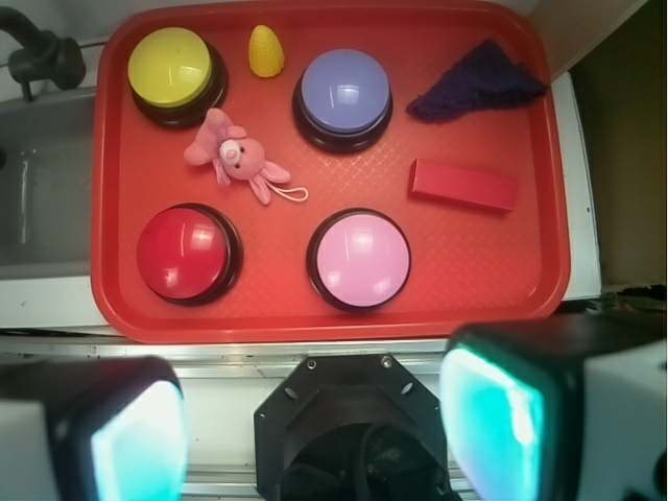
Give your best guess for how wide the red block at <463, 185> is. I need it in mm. roughly 33 millimetres
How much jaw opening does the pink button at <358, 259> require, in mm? roughly 83 millimetres
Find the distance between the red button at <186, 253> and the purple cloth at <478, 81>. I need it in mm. roughly 294 millimetres
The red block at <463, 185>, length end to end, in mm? roughly 98 millimetres
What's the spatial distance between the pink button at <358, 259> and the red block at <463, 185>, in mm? roughly 117 millimetres
